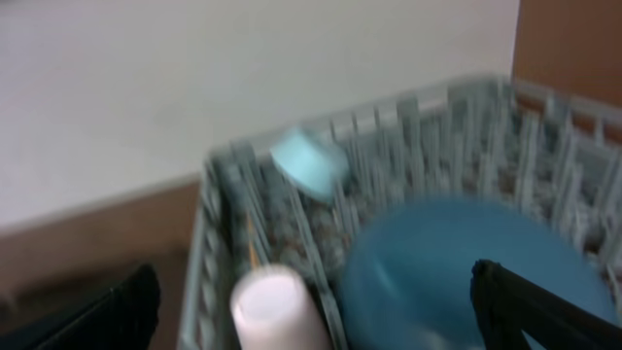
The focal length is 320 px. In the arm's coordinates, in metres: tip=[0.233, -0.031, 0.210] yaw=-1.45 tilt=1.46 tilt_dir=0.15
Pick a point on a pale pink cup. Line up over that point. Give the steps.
Pale pink cup: pixel (277, 320)
Where the gripper would land: below the picture
Gap right in the picture ≈ -0.048 m
Gap up in the picture ≈ 0.069 m
Picture right, in the arm's axes = (cos(yaw), sin(yaw)) = (cos(-1.45), sin(-1.45)) = (0.121, -0.993)
Picture up, in the arm's axes = (-sin(yaw), cos(yaw)) = (0.993, 0.121)
Move = gap right * picture right + gap up * picture up = -0.048 * (0.121, -0.993) + 0.069 * (0.993, 0.121) = (0.063, 0.056) m
Target = tip + move = (0.233, -0.031) + (0.063, 0.056) = (0.296, 0.025) m
Length of the move = sqrt(0.063^2 + 0.056^2) = 0.084 m
Lined up to begin with (within 0.02 m)? 0.084 >= 0.02, so no
